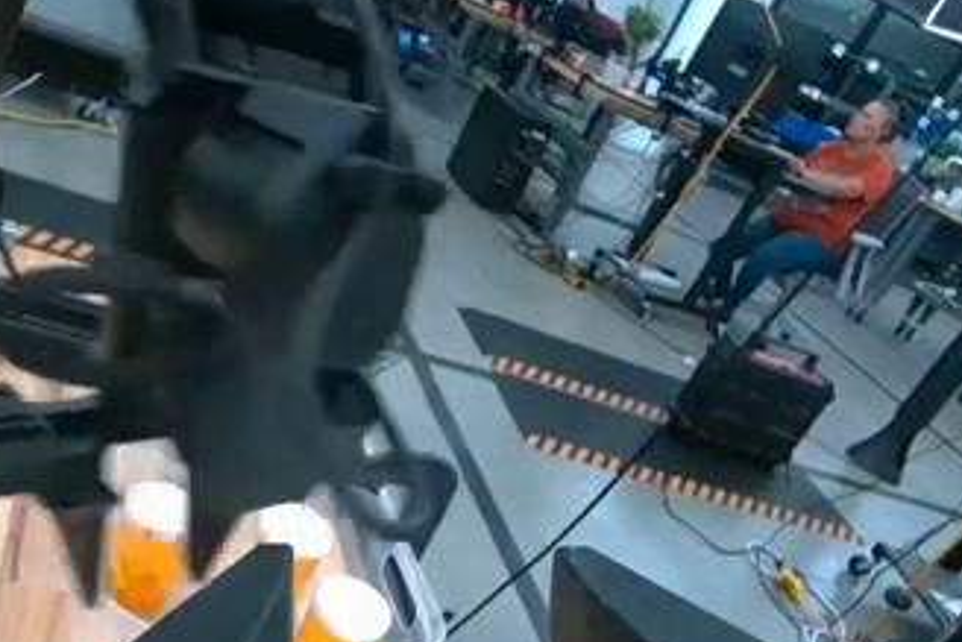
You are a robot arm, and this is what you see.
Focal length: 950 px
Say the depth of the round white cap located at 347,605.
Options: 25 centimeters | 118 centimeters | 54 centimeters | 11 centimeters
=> 54 centimeters
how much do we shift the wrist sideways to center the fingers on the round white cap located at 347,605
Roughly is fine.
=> left: 1 centimeter
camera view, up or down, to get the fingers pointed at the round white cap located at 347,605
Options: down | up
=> down
